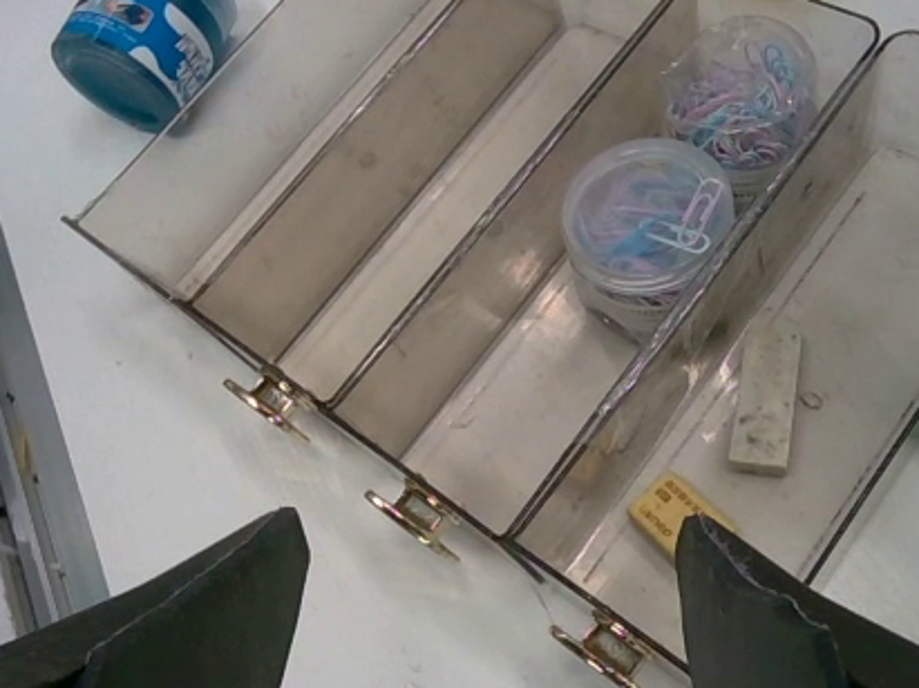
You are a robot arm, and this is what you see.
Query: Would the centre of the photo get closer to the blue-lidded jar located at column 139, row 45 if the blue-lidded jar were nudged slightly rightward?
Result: Yes
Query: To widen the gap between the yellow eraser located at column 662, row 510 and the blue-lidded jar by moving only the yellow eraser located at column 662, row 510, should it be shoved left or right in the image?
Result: Right
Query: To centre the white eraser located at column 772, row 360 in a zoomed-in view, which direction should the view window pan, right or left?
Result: Right
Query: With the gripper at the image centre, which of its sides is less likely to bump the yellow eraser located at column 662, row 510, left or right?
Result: Left
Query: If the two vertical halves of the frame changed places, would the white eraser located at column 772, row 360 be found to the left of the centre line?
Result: Yes
